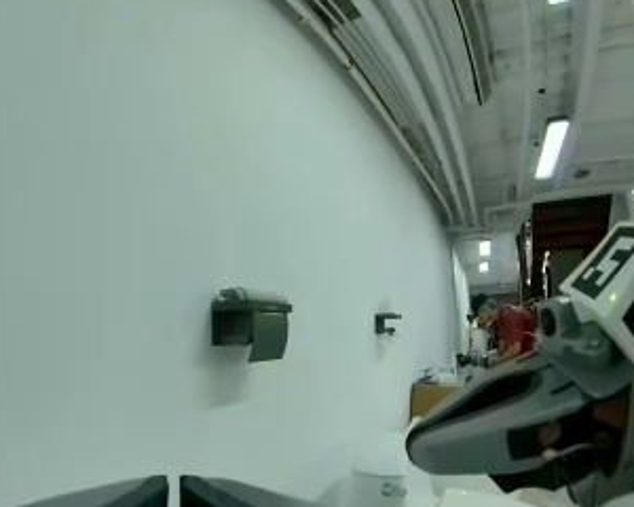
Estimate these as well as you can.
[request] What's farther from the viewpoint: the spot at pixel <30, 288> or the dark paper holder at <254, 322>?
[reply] Looks like the dark paper holder at <254, 322>.
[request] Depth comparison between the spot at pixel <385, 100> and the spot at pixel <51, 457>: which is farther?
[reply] The spot at pixel <385, 100> is the farther one.
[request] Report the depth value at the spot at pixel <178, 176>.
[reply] The camera is 0.649 meters from the spot at pixel <178, 176>.
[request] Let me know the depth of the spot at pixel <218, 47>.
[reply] That's 0.906 meters.
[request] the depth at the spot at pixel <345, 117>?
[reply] 1.784 meters from the camera.
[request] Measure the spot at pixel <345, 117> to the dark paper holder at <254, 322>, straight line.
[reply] I'd say 1.465 meters.
